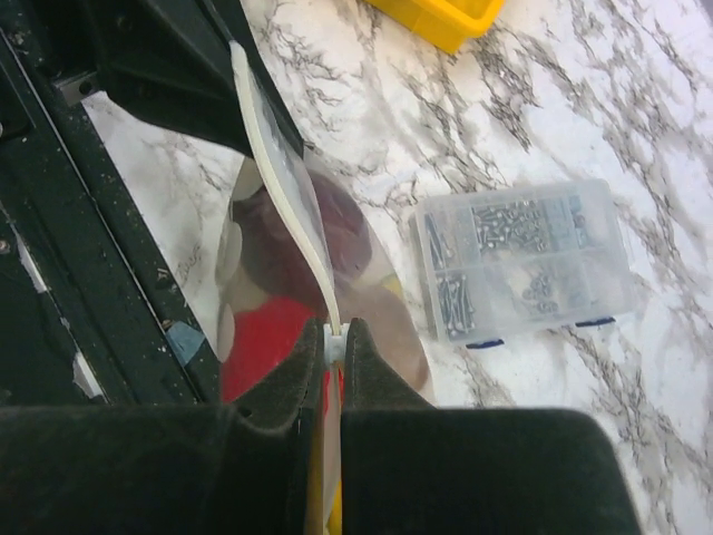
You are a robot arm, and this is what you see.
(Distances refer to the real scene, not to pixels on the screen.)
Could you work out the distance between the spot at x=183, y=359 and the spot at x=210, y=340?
2.8cm
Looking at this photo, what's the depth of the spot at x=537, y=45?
49.1cm
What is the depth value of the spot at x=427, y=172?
44.2cm
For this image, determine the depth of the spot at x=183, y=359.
37.6cm
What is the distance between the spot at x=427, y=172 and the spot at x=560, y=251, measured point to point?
15.8cm
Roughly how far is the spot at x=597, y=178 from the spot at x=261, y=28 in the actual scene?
39.0cm
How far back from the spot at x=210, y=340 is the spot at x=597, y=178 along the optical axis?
10.4cm
